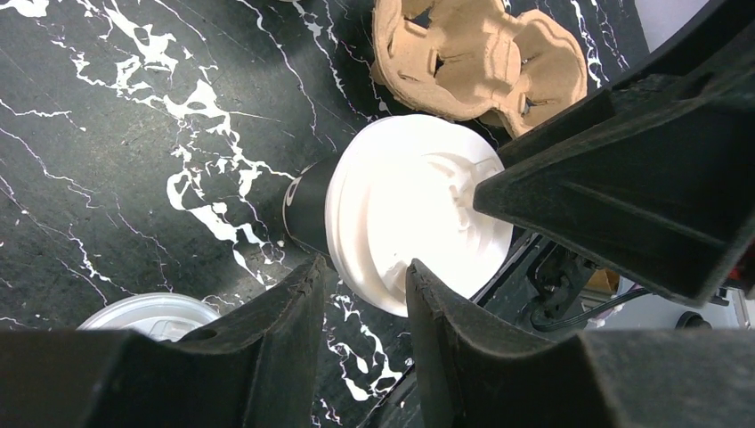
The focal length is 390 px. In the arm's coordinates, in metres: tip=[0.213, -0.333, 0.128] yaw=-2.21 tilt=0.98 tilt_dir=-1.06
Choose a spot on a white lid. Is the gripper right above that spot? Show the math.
White lid: at (401, 218)
Where the gripper would land: (364, 263)
Gap right in the image ≈ 0.014 m
Gap up in the image ≈ 0.018 m
Image right, in the arm's axes = (cos(yaw), sin(yaw)) = (cos(-2.21), sin(-2.21)) = (-0.597, -0.803)
Image up, in the arm's axes = (-sin(yaw), cos(yaw)) = (0.803, -0.597)
Move = gap right * image right + gap up * image up = 0.014 * (-0.597, -0.803) + 0.018 * (0.803, -0.597) = (0.006, -0.022) m
New position = tip + move = (0.213, -0.333) + (0.006, -0.022) = (0.219, -0.355) m
Distance to move = sqrt(0.006^2 + (-0.022)^2) = 0.023 m
Lined up (within 0.02 m)? 0.023 >= 0.02, so no
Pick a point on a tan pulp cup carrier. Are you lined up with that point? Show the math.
Tan pulp cup carrier: at (509, 76)
Where the gripper would land: (364, 263)
Gap right in the image ≈ 0.156 m
Gap up in the image ≈ 0.119 m
Image right, in the arm's axes = (cos(yaw), sin(yaw)) = (cos(-2.21), sin(-2.21)) = (-0.597, -0.803)
Image up, in the arm's axes = (-sin(yaw), cos(yaw)) = (0.803, -0.597)
Move = gap right * image right + gap up * image up = 0.156 * (-0.597, -0.803) + 0.119 * (0.803, -0.597) = (0.002, -0.196) m
New position = tip + move = (0.213, -0.333) + (0.002, -0.196) = (0.215, -0.529) m
Distance to move = sqrt(0.002^2 + (-0.196)^2) = 0.196 m
Lined up (within 0.02 m)? 0.196 >= 0.02, so no
